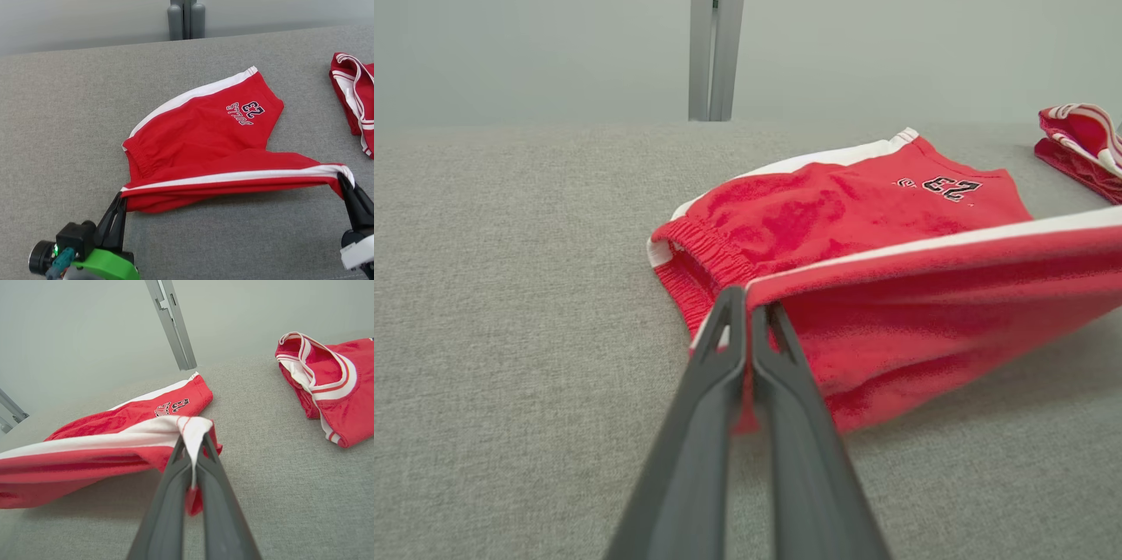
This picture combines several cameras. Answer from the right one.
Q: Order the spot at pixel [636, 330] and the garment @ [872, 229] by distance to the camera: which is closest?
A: The spot at pixel [636, 330]
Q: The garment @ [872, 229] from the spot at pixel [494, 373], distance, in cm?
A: 23.1 cm
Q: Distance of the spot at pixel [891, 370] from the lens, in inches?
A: 5.8 in
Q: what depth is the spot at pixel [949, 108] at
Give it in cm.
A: 84.5 cm
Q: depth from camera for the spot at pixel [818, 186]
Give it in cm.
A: 30.3 cm
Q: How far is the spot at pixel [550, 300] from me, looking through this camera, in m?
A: 0.217 m
